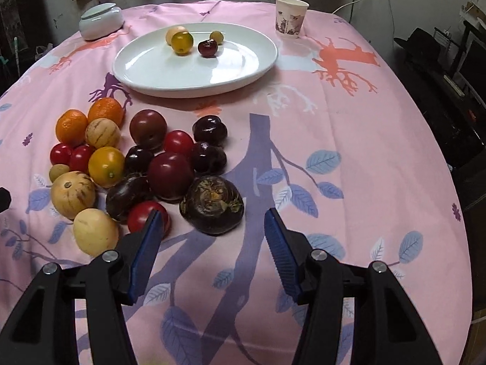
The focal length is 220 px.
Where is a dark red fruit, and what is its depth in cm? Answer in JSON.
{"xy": [169, 173], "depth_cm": 16.6}
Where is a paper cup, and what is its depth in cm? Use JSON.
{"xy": [289, 10], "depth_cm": 33.8}
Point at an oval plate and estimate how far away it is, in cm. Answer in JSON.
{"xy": [148, 66], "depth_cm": 32.1}
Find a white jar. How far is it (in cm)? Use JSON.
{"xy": [103, 20], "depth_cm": 44.5}
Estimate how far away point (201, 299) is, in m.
0.132
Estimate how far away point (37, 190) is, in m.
0.188
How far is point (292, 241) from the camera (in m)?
0.088
